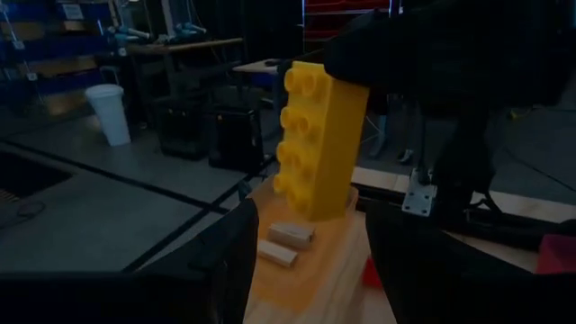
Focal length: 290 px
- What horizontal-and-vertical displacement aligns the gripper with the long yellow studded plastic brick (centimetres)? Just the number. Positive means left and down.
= +0.0, -2.7
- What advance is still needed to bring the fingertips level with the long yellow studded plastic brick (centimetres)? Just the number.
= 1.3
